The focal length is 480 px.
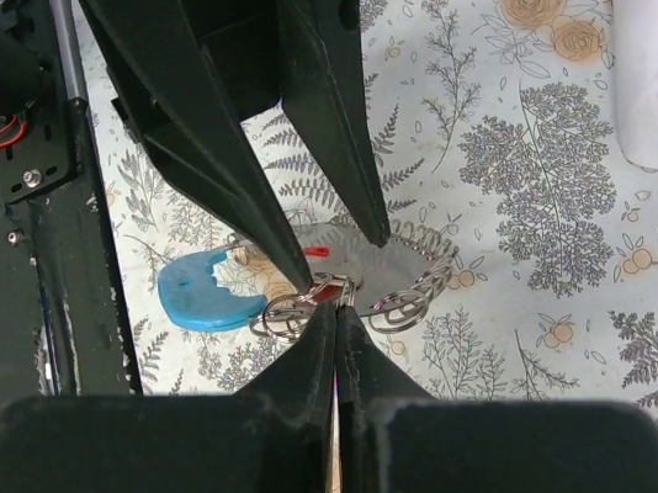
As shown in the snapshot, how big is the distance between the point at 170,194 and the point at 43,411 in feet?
1.118

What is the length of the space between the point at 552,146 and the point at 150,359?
0.296 meters

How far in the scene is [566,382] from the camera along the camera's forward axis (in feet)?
0.847

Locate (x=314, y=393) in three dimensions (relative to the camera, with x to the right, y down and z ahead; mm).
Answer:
(-2, 25, 80)

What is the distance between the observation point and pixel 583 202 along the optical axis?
275 millimetres

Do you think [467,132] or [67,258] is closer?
[467,132]

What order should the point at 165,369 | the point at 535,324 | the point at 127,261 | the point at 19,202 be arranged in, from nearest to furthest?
the point at 535,324, the point at 165,369, the point at 127,261, the point at 19,202

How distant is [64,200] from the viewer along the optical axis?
384 millimetres

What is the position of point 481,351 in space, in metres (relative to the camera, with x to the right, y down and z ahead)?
(0.088, 0.061, 0.274)

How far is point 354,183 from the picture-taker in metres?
0.172

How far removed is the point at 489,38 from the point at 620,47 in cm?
7.9

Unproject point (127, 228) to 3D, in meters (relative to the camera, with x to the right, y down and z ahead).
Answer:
(-0.150, -0.013, 0.362)

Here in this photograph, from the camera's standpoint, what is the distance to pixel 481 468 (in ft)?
0.101

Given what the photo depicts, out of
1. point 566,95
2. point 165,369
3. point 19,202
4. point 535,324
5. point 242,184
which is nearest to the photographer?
point 242,184

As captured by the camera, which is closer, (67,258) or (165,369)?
(165,369)

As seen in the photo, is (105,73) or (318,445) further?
(105,73)

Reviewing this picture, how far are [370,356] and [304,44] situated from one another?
0.343ft

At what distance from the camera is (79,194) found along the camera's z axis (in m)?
0.381

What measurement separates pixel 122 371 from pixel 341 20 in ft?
0.941

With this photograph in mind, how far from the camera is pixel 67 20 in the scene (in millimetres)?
425

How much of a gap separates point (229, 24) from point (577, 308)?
228mm

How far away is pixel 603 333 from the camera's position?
0.258 m

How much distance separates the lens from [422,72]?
32.1 centimetres
